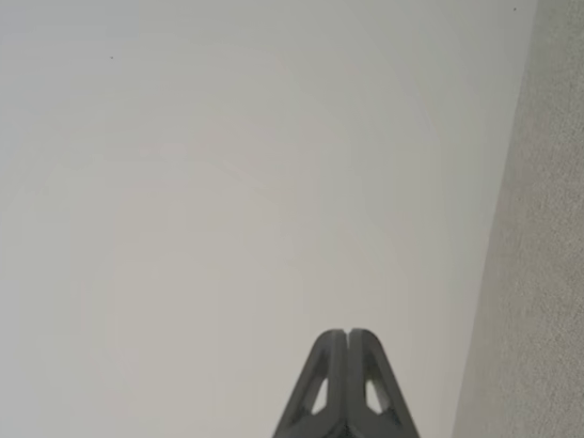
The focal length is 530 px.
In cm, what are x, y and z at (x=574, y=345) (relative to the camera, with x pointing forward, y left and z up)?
(23.8, -13.6, -6.1)

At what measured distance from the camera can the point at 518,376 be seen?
0.312 m

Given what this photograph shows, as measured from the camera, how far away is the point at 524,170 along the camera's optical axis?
32.6cm

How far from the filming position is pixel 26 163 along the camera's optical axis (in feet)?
1.762

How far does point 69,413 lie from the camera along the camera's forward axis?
0.629 m

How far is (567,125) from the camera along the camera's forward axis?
26.2 centimetres

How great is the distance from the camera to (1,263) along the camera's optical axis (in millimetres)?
568

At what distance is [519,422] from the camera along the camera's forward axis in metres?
0.308

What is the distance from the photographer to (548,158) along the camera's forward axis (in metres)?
0.286

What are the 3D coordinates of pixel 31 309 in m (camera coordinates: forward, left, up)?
(0.586, 0.277, -0.098)

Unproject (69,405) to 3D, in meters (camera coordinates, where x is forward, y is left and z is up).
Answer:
(0.625, 0.257, -0.217)

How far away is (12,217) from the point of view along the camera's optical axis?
553mm
